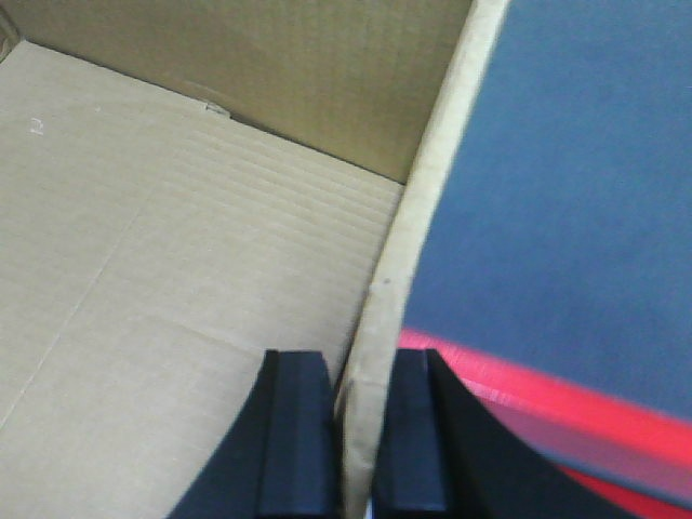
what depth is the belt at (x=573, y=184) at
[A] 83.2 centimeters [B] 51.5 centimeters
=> B
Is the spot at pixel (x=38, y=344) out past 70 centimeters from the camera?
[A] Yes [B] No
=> B
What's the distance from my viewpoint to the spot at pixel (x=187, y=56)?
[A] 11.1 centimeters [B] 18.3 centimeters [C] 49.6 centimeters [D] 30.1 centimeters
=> D
